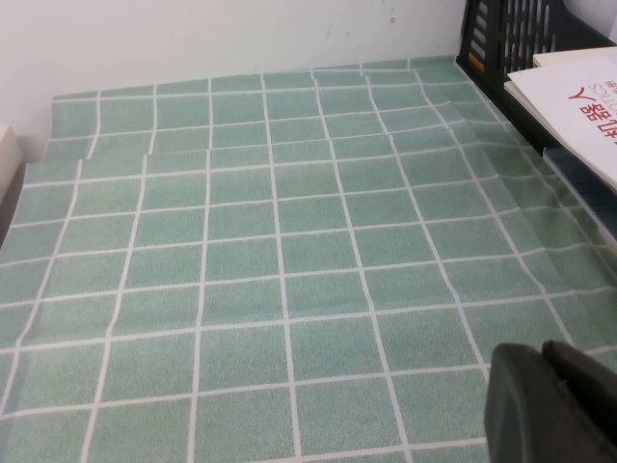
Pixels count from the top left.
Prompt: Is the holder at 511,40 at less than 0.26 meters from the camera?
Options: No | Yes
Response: No

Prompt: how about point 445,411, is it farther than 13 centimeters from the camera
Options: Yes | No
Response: Yes

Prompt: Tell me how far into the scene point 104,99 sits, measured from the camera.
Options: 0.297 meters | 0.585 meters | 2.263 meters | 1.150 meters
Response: 0.585 meters

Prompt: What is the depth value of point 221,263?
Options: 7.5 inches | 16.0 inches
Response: 16.0 inches

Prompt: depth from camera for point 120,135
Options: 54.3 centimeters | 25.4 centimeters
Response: 54.3 centimeters

